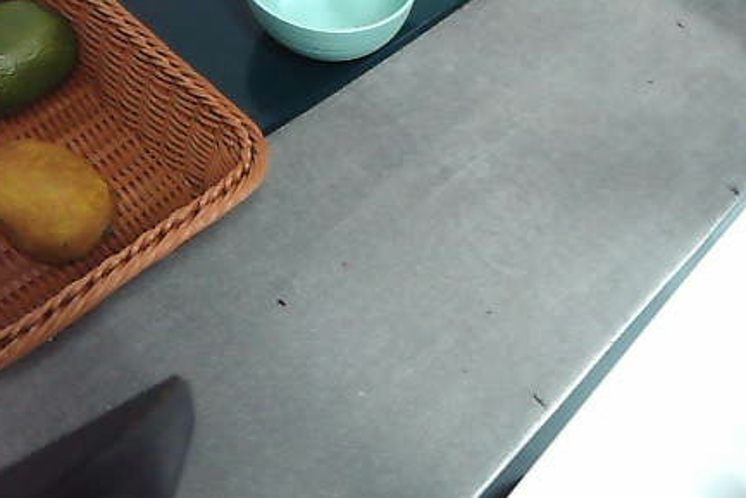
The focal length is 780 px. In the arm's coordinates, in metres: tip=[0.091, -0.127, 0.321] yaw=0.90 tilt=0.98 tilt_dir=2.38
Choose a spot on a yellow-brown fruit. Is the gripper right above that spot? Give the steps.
Yellow-brown fruit: pixel (43, 199)
Spot straight below the gripper: below the image
Error right in the image ≈ -0.196 m
Error up in the image ≈ 0.188 m
Image right, in the arm's axes = (cos(yaw), sin(yaw)) = (cos(0.90), sin(0.90)) = (0.622, 0.783)
Image up, in the arm's axes = (-sin(yaw), cos(yaw)) = (-0.783, 0.622)
Move = error right · image right + error up · image up = -0.196 · (0.622, 0.783) + 0.188 · (-0.783, 0.622) = (-0.269, -0.037) m
New position = tip + move = (0.091, -0.127) + (-0.269, -0.037) = (-0.178, -0.164) m
Length of the move = √((-0.269)² + (-0.037)²) = 0.272 m
Lined up (within 0.02 m)? 0.272 ≥ 0.02, so no
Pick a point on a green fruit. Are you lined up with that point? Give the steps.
Green fruit: pixel (4, 59)
Spot straight below the gripper: below the image
Error right in the image ≈ -0.242 m
Error up in the image ≈ 0.275 m
Image right, in the arm's axes = (cos(yaw), sin(yaw)) = (cos(0.90), sin(0.90)) = (0.622, 0.783)
Image up, in the arm's axes = (-sin(yaw), cos(yaw)) = (-0.783, 0.622)
Move = error right · image right + error up · image up = -0.242 · (0.622, 0.783) + 0.275 · (-0.783, 0.622) = (-0.366, -0.018) m
New position = tip + move = (0.091, -0.127) + (-0.366, -0.018) = (-0.275, -0.145) m
Length of the move = √((-0.366)² + (-0.018)²) = 0.366 m
Lined up (within 0.02 m)? 0.366 ≥ 0.02, so no
